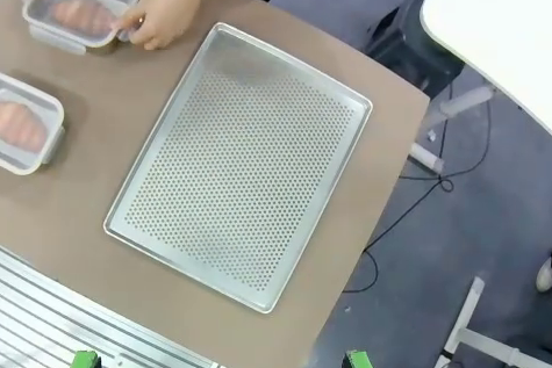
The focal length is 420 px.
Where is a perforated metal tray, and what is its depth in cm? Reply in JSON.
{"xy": [224, 194], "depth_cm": 67.6}
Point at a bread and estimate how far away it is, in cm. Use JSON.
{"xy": [18, 125], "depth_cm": 62.6}
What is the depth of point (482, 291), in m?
1.621
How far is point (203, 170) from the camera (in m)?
0.673
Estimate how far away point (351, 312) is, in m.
1.606
